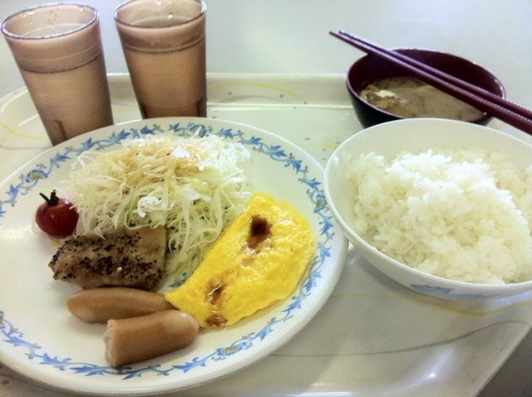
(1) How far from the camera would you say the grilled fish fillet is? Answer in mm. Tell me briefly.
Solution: Somewhere near 412 millimetres.
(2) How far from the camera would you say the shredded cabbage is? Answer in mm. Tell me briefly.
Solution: Somewhere near 452 millimetres.
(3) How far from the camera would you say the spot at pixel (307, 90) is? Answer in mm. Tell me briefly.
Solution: Somewhere near 583 millimetres.
